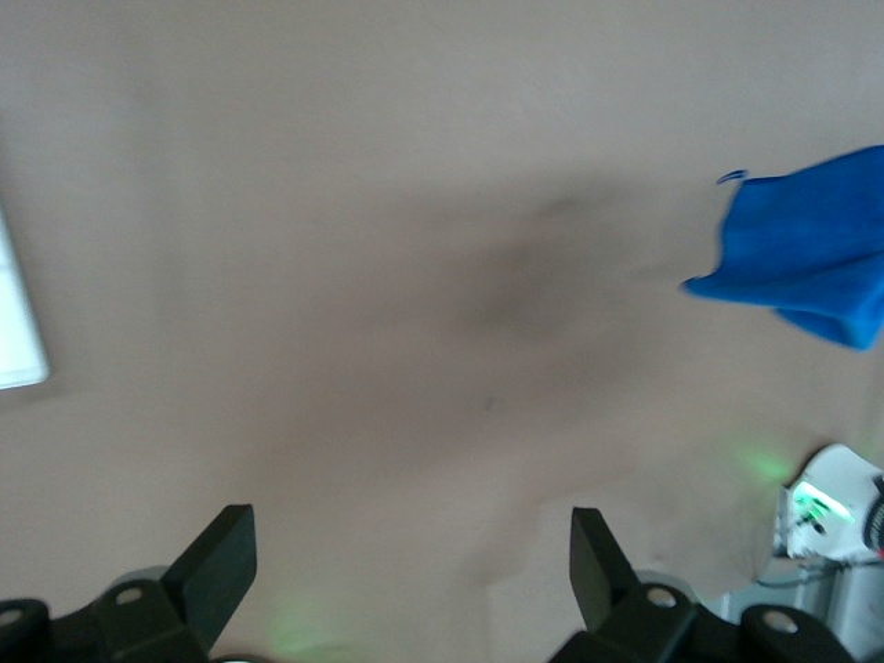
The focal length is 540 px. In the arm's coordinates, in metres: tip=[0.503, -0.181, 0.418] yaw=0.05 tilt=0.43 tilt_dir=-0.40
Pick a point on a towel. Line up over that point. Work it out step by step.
Towel: pixel (810, 257)
Going straight down, the gripper lands at: (277, 298)
Offset right in the picture ≈ 0.357 m
Offset up in the picture ≈ 0.050 m
Picture right, in the arm's axes = (cos(yaw), sin(yaw)) = (cos(0.05), sin(0.05)) = (0.999, 0.050)
Picture up, in the arm's axes = (-sin(yaw), cos(yaw)) = (-0.050, 0.999)
Move = offset right × picture right + offset up × picture up = 0.357 × (0.999, 0.050) + 0.050 × (-0.050, 0.999) = (0.354, 0.068) m
New position = tip + move = (0.503, -0.181) + (0.354, 0.068) = (0.857, -0.113) m
Length of the move = √(0.354² + 0.068²) = 0.360 m
Lined up before the move (within 0.02 m)? 0.360 ≥ 0.02, so no
